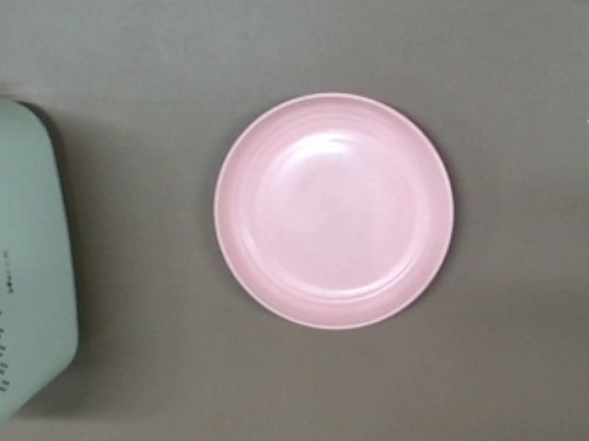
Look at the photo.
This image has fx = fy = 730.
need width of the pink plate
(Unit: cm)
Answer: 20.0 cm.
